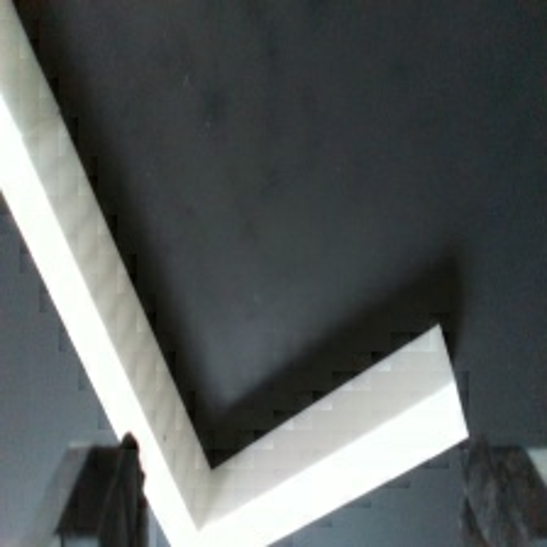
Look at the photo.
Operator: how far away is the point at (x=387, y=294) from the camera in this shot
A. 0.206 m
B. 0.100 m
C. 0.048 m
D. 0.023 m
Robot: A
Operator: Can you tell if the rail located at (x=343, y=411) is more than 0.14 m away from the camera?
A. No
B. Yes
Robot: B
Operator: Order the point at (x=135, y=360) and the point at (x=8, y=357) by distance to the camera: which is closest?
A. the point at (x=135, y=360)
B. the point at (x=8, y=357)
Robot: A
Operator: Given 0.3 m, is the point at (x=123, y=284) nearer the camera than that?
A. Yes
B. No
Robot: A
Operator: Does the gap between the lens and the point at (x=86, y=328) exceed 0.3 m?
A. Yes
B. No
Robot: B
